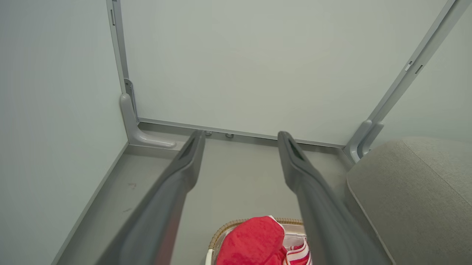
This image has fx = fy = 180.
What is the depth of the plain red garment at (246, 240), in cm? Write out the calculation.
Actual size ≈ 12.4 cm
Opposite edges: (224, 240), (283, 240)
Size in the image = 283 − 224 = 59 px
Depth = focal length × actual size ÷ size in the image = 180 × 12.4 ÷ 59 = 37.8 cm
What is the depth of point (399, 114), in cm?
75.2
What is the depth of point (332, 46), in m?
0.58
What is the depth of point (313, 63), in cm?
60.8
